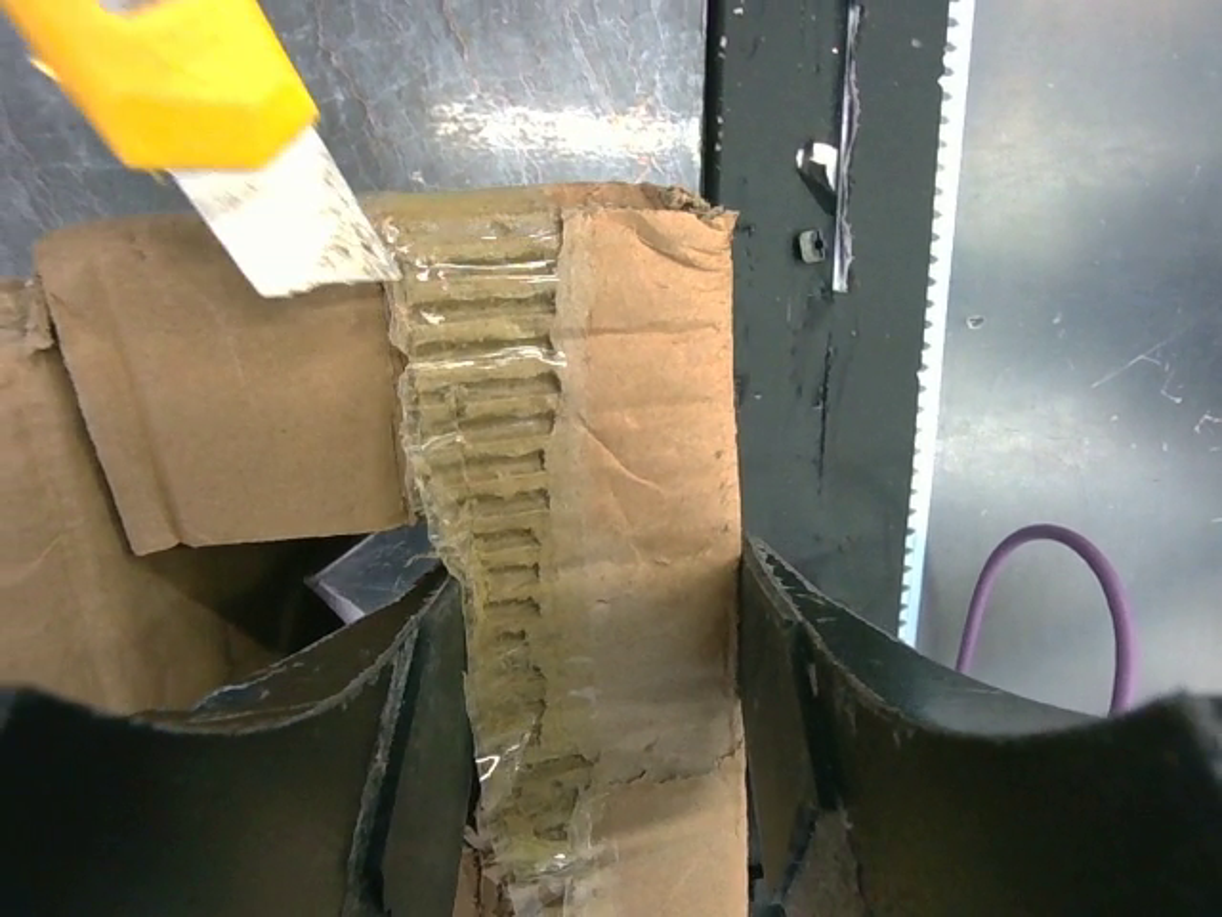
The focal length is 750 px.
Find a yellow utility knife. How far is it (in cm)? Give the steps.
Pixel: (188, 85)
Edges: (161, 171), (287, 59)
Size in the image = √((287 - 161)² + (171 - 59)²) = 169 px
Actual size ≈ 1.9 cm
Distance from the camera = focal length × actual size / size in the image = 750 × 1.9 / 169 = 8.4 cm
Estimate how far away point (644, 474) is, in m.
0.128
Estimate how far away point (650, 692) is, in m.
0.134
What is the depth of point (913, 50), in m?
0.349
